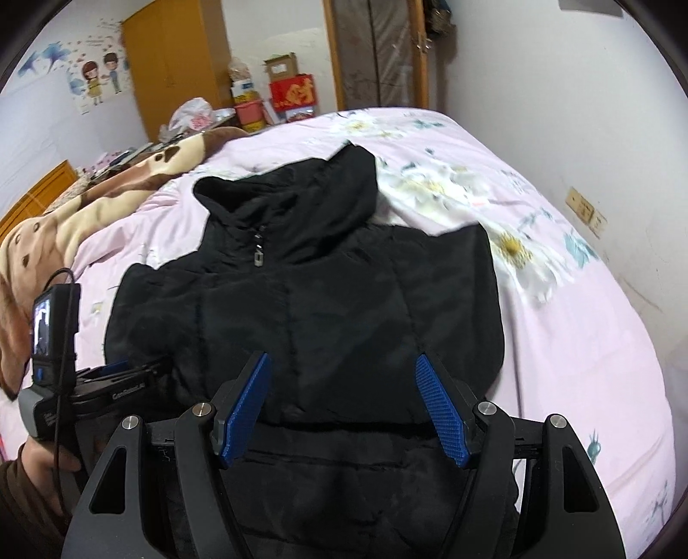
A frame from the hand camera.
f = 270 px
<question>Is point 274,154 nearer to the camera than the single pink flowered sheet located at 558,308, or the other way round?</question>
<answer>The single pink flowered sheet located at 558,308</answer>
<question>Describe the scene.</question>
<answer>A black garment with a zipper is laid out on a bed with a pale pink floral sheet, and a black gripper with blue pads is in front of it. At the left, a hand holds another black device beside a tan and brown blanket. Behind the bed are a yellow-brown cabinet, some boxes and containers, and a wood-framed doorway.</answer>
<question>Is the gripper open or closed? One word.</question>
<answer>Open</answer>
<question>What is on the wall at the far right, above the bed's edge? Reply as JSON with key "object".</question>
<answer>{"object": "electrical outlets"}</answer>
